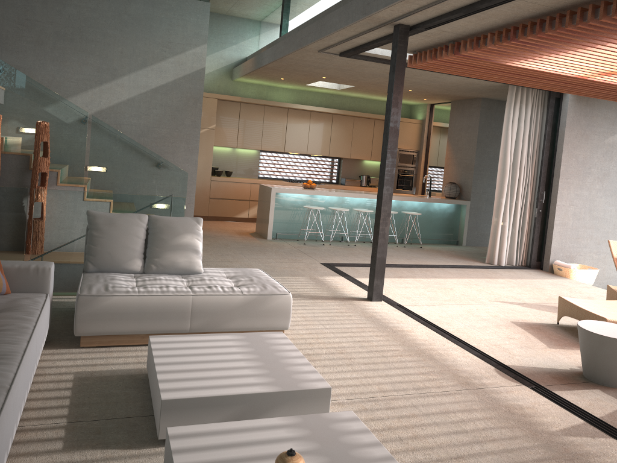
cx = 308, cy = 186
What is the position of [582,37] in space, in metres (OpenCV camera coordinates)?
(2.42, -1.32, 4.71)

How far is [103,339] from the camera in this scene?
3.78 meters

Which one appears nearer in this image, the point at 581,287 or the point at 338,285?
the point at 338,285

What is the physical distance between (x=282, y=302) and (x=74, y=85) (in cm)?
553

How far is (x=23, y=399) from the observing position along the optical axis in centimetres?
253

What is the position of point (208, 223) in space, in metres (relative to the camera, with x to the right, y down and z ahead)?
(-1.95, 0.73, 10.41)

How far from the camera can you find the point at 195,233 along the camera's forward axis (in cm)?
461

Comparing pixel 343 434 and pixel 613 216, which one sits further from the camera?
pixel 613 216

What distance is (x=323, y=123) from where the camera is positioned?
1178 centimetres

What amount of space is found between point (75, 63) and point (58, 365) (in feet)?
18.7

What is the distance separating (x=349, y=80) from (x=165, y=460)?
827 cm

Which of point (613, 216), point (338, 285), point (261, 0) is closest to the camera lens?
point (338, 285)

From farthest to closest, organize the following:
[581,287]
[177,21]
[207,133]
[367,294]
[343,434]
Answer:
[207,133] → [177,21] → [581,287] → [367,294] → [343,434]

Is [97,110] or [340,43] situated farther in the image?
[97,110]

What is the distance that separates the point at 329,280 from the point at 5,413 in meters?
4.69

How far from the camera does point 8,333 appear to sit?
2.83 m

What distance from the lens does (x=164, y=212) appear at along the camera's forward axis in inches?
203

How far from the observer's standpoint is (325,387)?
9.47ft

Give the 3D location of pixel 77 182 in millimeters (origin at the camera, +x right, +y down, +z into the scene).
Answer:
(-2965, -49, 6833)

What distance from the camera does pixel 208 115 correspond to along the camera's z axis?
1067cm

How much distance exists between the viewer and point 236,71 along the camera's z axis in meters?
11.0

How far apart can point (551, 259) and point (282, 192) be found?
179 inches

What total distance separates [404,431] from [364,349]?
126cm
